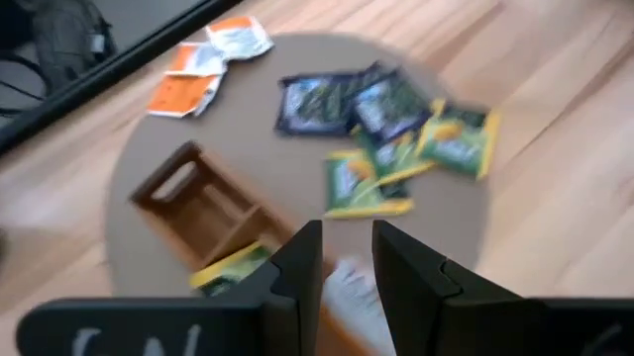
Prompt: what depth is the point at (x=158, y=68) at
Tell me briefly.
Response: 0.400 m or so.

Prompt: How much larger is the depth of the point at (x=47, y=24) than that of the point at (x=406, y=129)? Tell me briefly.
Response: Estimated 0.690 m.

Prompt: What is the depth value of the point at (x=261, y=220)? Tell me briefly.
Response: About 0.267 m.

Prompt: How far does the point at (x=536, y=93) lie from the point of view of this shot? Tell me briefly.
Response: Looks like 0.321 m.

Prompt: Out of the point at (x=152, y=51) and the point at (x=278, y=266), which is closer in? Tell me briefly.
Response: The nearer one is the point at (x=278, y=266).

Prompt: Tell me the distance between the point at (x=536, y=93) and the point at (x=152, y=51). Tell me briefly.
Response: That's roughly 0.447 m.

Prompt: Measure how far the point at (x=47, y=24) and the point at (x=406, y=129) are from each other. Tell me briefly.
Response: That's roughly 1.250 m.

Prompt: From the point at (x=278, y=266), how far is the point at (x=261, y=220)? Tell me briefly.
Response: The distance is about 0.199 m.

